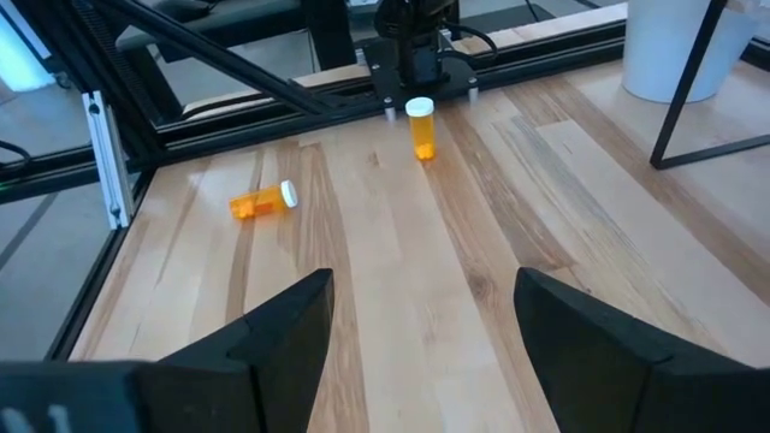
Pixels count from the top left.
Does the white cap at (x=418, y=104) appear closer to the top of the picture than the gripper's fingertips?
yes
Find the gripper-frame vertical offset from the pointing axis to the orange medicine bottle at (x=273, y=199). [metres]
down 0.064 metres
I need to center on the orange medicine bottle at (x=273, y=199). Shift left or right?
left
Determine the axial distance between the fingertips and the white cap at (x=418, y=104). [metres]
0.310 metres
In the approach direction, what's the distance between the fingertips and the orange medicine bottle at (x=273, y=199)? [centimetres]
27.8 centimetres
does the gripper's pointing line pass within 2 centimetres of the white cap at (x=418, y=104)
no
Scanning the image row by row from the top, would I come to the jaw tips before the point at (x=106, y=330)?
yes
